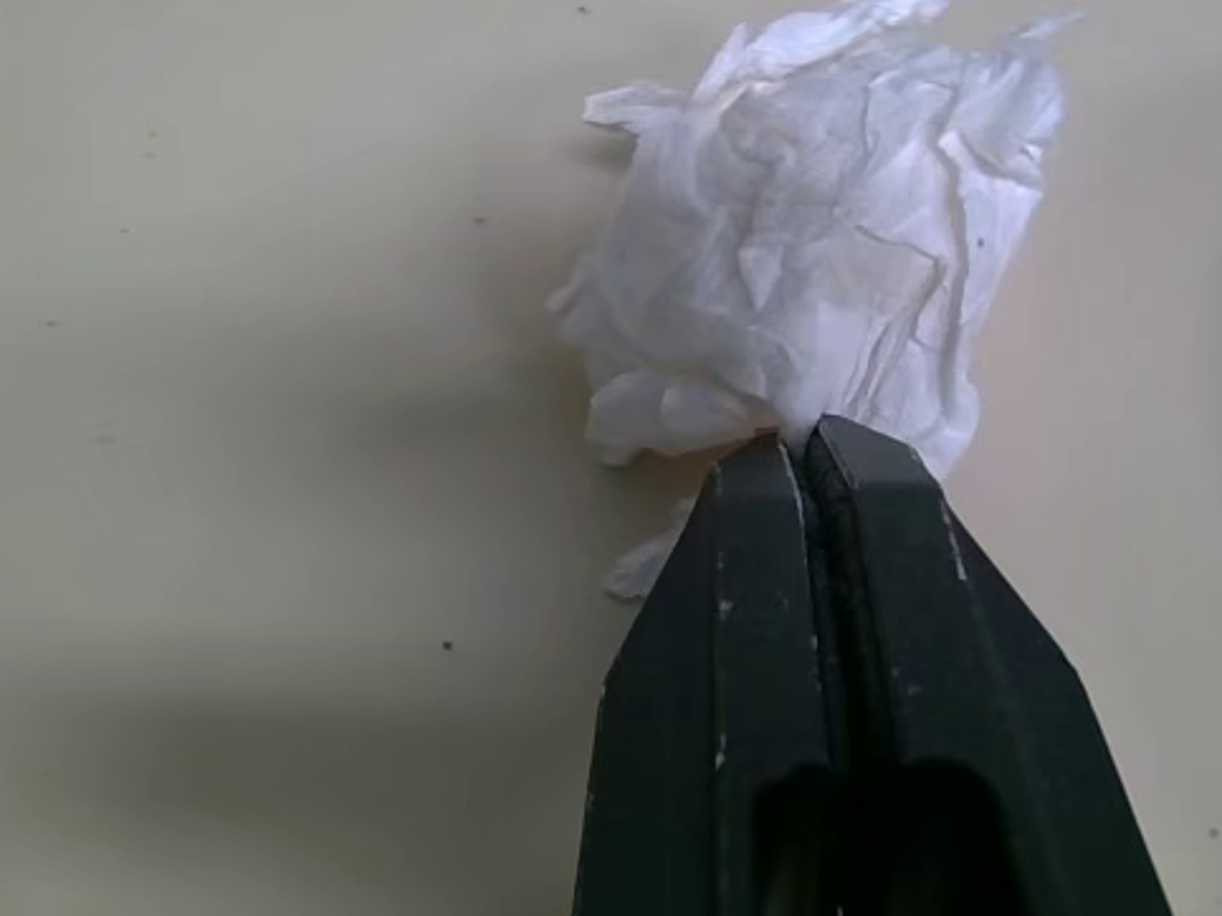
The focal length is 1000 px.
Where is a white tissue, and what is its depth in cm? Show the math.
Position in the image: (815, 231)
Opposite edges: (619, 203), (1029, 219)
Apparent size = sqrt((1029 - 619)**2 + (219 - 203)**2) = 410 px
True size ~ 4.5 cm
Depth = focal length * true size / apparent size = 1000 * 4.5 / 410 = 11.0 cm
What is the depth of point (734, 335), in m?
0.101
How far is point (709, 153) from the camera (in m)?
0.107
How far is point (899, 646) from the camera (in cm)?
6.2
